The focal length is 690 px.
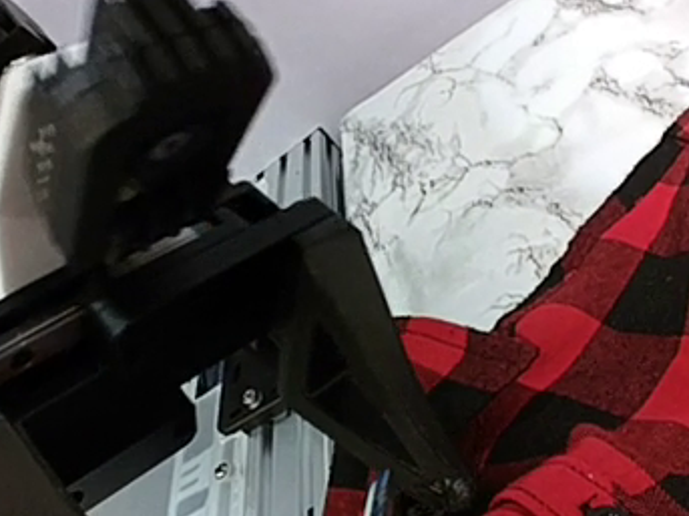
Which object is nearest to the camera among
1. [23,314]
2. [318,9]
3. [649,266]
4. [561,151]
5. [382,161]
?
[23,314]

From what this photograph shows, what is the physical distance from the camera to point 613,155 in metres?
0.31

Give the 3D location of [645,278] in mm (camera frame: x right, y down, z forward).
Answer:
(116, 7, 246)

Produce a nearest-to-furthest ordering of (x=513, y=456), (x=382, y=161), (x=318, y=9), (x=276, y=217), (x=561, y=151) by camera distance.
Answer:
(x=276, y=217) < (x=513, y=456) < (x=561, y=151) < (x=382, y=161) < (x=318, y=9)

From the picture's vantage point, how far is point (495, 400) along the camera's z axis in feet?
0.77

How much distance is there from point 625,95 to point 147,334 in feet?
0.94

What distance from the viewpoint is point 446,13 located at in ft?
1.81

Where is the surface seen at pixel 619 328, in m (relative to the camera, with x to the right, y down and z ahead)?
(0.102, 0.025, 0.239)

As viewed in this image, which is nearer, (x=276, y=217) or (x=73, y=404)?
(x=73, y=404)

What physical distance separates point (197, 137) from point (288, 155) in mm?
524

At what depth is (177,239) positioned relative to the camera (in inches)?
6.73

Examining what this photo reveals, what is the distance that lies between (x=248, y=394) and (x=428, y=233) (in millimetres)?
143

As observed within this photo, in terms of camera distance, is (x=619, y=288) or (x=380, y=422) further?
(x=619, y=288)

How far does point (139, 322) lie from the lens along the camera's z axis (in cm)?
15.2

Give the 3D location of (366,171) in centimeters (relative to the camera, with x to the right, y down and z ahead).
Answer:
(1.5, -5.9, 47.1)

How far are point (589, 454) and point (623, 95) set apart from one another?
23.7cm

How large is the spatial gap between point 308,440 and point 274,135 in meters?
0.35

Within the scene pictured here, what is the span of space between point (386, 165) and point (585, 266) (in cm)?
21.0

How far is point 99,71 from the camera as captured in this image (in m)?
0.09

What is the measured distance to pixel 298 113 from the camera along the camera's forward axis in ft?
2.02

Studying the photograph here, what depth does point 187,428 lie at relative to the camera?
19.2 cm

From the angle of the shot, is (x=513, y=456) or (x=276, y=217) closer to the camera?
(x=276, y=217)

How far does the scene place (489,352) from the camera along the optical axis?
241 millimetres
